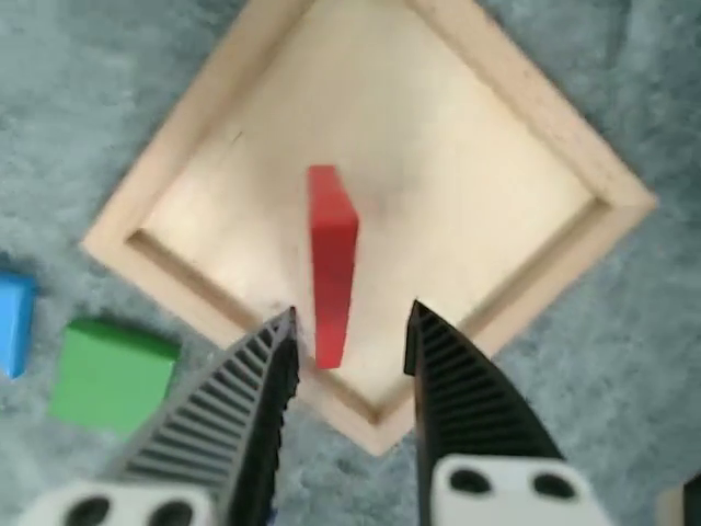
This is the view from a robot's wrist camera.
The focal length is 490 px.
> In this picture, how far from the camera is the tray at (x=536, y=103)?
Estimated at 146 mm.
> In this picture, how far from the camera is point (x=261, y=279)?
Estimated at 167 mm.
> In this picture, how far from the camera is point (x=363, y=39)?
Estimated at 142 mm.
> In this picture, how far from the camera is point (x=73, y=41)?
Estimated at 142 mm.
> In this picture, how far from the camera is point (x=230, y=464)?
Estimated at 80 mm.
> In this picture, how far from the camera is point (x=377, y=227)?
Estimated at 161 mm.
